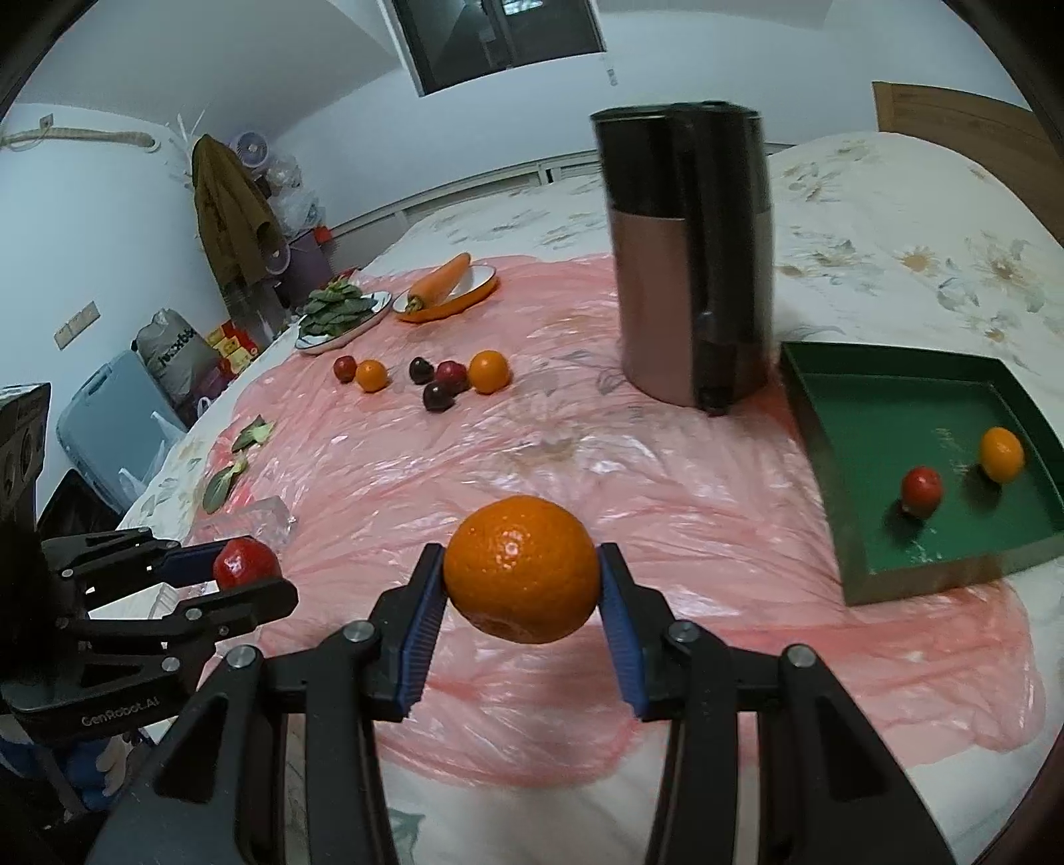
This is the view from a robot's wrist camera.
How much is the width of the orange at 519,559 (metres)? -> 0.041
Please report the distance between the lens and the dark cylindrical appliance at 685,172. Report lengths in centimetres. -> 19.4
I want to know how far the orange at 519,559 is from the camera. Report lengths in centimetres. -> 9.6
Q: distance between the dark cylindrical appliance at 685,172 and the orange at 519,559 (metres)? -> 0.240
